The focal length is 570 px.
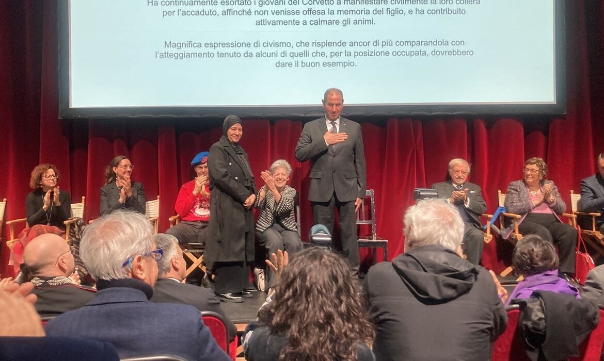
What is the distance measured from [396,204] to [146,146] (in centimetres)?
213

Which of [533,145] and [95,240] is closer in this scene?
[95,240]

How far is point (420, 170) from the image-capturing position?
475cm

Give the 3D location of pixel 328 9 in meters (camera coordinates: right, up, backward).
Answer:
(0.20, 1.32, -4.43)

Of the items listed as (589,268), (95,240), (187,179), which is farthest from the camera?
(187,179)

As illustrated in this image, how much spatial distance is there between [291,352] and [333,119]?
302cm

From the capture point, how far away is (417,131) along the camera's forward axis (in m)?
4.74

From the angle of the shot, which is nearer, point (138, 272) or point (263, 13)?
point (138, 272)

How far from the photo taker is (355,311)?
1354mm

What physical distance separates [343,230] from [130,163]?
5.78 ft

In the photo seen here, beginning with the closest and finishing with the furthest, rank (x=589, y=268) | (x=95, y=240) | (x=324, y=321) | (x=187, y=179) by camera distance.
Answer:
1. (x=324, y=321)
2. (x=95, y=240)
3. (x=589, y=268)
4. (x=187, y=179)

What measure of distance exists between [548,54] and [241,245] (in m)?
2.82

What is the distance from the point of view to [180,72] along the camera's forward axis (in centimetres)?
445

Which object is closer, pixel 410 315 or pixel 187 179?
pixel 410 315

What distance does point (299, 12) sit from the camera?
4.43 meters

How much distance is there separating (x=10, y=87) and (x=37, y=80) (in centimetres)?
21

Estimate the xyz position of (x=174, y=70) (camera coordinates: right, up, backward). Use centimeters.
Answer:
(-99, 85, -445)

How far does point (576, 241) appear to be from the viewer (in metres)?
4.28

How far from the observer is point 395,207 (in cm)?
479

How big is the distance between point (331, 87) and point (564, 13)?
191 centimetres

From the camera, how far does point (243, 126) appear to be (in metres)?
4.71

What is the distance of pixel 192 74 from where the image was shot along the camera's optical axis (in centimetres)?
445

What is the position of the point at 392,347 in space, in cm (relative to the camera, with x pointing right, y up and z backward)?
(25, -46, -158)
